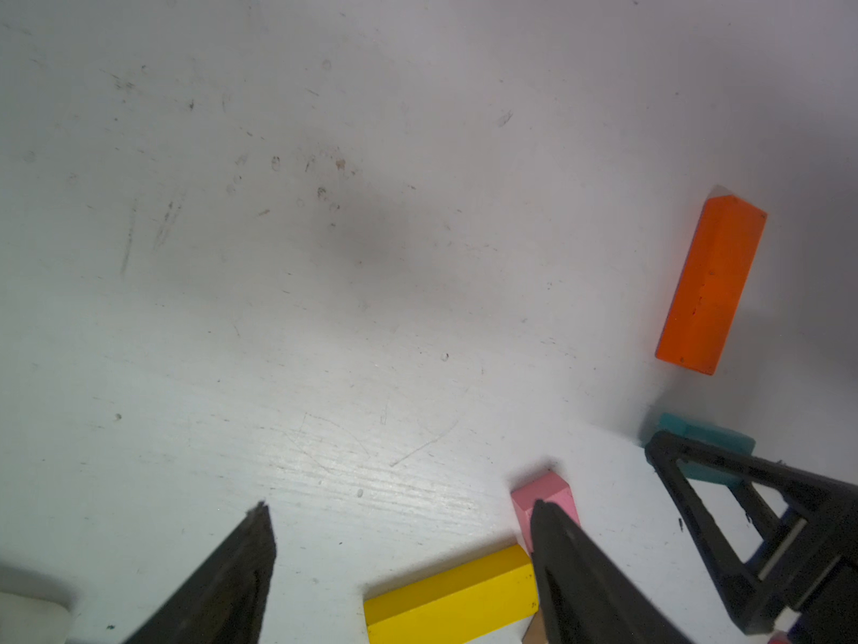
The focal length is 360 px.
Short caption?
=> Colored blocks and grippers on a scuffed white surface
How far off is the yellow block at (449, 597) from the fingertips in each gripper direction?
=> Right 2.0 centimetres, down 11.5 centimetres and forward 4.2 centimetres
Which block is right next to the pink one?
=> The yellow block
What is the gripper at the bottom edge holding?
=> It isn't holding anything; its fingers are open.
